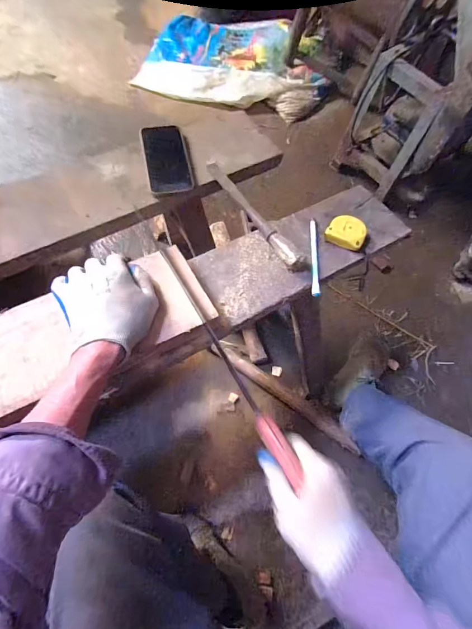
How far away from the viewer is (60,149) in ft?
4.285

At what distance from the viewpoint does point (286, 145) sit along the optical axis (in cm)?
134.7

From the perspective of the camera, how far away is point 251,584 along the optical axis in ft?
2.360

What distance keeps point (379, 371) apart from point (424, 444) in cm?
40.4

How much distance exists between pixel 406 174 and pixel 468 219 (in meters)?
0.235

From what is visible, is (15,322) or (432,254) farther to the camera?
(432,254)

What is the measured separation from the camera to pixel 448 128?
90.0cm

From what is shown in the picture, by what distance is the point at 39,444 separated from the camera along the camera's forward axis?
0.270 meters

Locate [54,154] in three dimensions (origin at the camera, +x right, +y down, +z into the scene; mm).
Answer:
(-690, -609, 1297)

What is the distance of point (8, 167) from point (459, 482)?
158.0 centimetres

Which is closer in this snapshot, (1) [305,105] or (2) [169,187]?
(2) [169,187]

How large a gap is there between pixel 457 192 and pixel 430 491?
3.209ft

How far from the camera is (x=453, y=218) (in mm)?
1081

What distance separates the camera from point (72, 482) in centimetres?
27.6

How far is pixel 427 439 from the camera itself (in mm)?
502

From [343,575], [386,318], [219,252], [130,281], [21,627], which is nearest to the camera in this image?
[21,627]

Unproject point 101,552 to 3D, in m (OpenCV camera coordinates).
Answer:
(-0.152, 0.269, 0.385)

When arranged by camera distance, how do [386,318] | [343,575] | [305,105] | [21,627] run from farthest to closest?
[305,105] → [386,318] → [343,575] → [21,627]

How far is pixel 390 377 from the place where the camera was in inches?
36.93

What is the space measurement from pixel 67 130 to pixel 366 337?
134.6 cm

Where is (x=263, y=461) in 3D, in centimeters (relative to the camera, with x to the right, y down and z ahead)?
(2.8, 15.3, 35.6)

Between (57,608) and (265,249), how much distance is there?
503 millimetres

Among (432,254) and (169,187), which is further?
(432,254)
